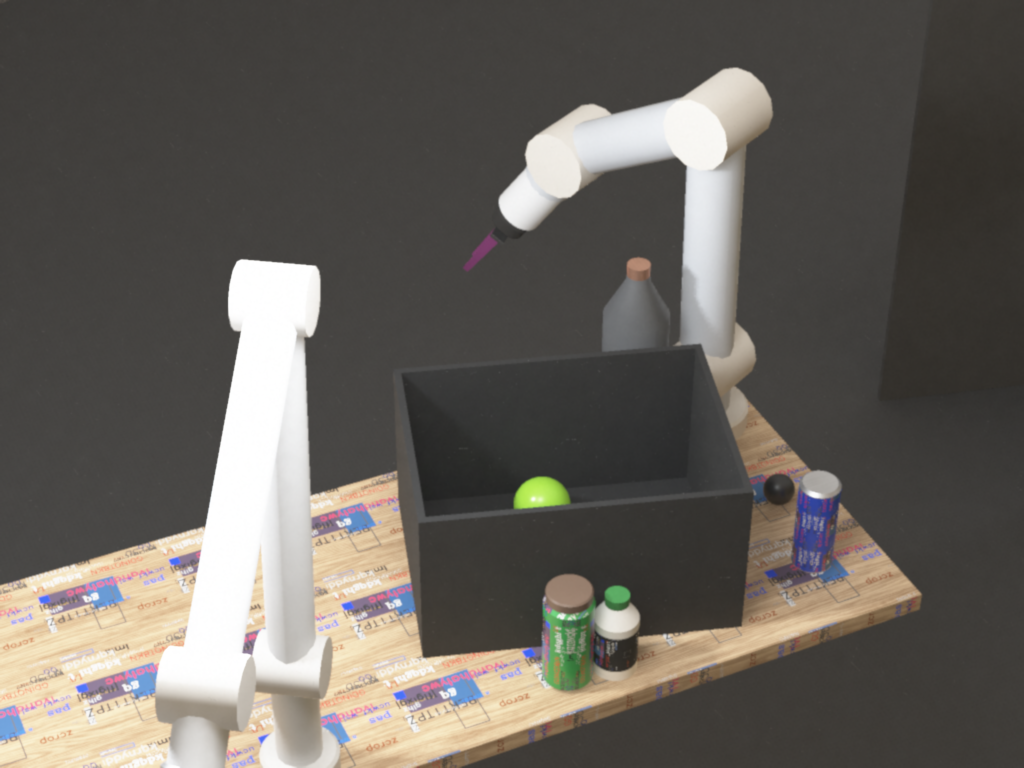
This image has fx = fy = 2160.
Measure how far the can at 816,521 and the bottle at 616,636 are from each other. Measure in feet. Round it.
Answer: Approx. 1 ft.
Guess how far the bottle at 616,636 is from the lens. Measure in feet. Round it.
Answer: Approx. 8 ft.
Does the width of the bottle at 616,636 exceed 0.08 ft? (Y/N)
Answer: Y.
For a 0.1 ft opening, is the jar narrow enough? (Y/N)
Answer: N.
